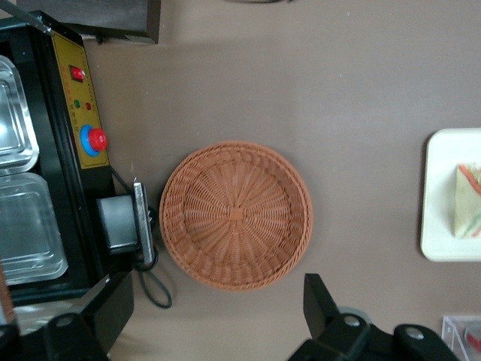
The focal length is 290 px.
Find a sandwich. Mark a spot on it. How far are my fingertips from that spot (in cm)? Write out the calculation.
Where the fingertips would meet: at (220, 277), depth ≈ 16.3 cm
Sandwich: at (467, 201), depth ≈ 58.0 cm
Forward = object depth − fingertip depth = 58.0 − 16.3 = 41.7 cm
Right of the fingertips ≈ 46.3 cm
Down from the fingertips ≈ -1.7 cm
Straight-line distance = √(forward² + right² + down²) = √(41.7² + 46.3² + (-1.7)²) = 62.3 cm
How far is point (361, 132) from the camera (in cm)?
57.4
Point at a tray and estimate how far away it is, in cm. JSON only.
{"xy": [445, 197], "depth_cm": 58.3}
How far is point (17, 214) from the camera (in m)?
0.51
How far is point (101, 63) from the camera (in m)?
0.57
